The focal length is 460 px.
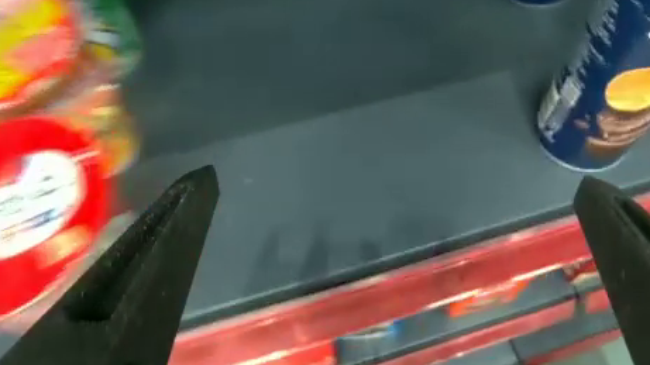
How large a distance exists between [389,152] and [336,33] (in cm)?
12.0

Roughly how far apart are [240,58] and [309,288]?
19.6 centimetres

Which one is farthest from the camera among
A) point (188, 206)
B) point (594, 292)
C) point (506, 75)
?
point (594, 292)

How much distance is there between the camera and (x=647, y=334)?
0.295 feet

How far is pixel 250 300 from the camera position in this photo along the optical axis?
0.938 ft

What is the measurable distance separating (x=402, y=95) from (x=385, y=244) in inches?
4.74

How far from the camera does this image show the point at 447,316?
0.667 meters

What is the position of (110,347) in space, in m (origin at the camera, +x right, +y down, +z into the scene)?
(-0.035, 0.027, 0.077)

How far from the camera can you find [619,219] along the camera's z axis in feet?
0.338

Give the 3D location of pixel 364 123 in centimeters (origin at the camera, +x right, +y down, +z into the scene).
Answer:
(3.0, -4.3, 34.1)

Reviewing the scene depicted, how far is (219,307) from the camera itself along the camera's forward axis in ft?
0.936

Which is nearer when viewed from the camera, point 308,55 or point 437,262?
point 437,262

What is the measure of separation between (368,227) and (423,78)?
0.429ft

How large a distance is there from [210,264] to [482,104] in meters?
0.223

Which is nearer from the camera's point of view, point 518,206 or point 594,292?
point 518,206

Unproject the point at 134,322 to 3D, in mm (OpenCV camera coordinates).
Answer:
(-34, 25, 85)

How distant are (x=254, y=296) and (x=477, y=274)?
14.6 centimetres

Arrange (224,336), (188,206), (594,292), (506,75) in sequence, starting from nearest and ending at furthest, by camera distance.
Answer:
(188,206)
(224,336)
(506,75)
(594,292)

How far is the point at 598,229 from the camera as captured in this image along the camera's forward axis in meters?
0.112

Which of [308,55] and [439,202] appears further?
[308,55]

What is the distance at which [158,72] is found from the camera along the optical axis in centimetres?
38.0

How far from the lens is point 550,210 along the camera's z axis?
0.297m

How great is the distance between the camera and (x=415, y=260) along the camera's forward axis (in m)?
0.290
